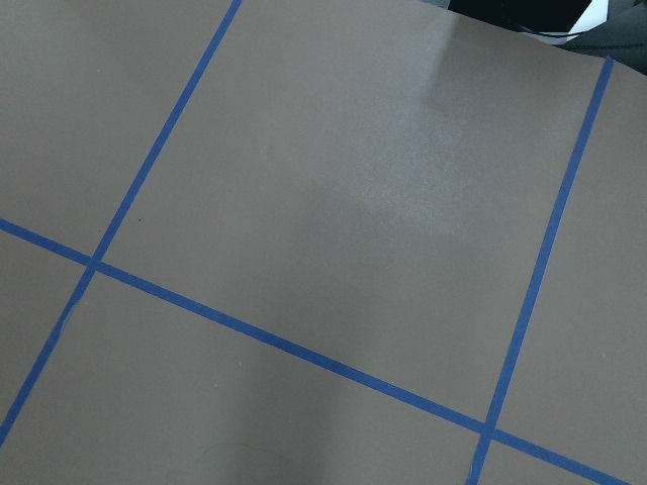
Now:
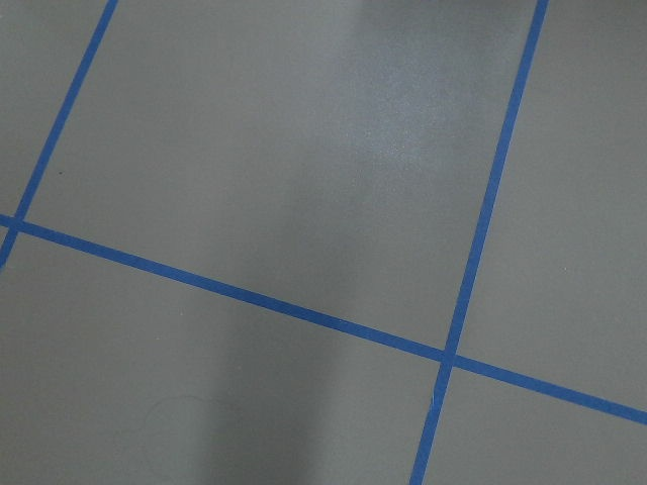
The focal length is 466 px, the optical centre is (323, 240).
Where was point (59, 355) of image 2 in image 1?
[121, 391]
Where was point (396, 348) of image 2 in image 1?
[439, 416]
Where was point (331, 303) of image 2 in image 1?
[380, 367]
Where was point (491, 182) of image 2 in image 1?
[538, 266]
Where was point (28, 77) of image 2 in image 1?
[118, 129]
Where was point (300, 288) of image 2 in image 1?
[352, 350]
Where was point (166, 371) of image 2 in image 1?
[220, 417]
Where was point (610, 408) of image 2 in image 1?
out of view
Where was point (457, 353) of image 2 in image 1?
[497, 427]
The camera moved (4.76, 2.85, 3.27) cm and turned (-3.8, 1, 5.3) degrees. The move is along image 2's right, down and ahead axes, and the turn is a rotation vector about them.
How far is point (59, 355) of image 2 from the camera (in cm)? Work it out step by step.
Match in image 1: (121, 391)
Lens distortion: small
With the camera's turn undone = (121, 391) rotated by (3.8, -1, -5.3) degrees = (129, 377)
Disparity in x = 129 - 59 = 70 px
Pixels from centre = 129 - 323 = -194 px
Depth = (focal length · move right - pixels from centre · move ahead) / disparity = (466 · 4.76 - (-194) · 3.27) / 70 = (2218.16 - (-634.38)) / 70 = 2852.54 / 70 = 40.8 cm
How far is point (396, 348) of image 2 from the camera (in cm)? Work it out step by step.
Match in image 1: (439, 416)
Lens distortion: small
With the camera's turn undone = (439, 416) rotated by (3.8, -1, -5.3) degrees = (442, 370)
Disparity in x = 442 - 396 = 46 px
Pixels from centre = 442 - 323 = 119 px
Depth = (focal length · move right - pixels from centre · move ahead) / disparity = (466 · 4.76 - 119 · 3.27) / 46 = (2218.16 - 389.13) / 46 = 1829.03 / 46 = 39.8 cm
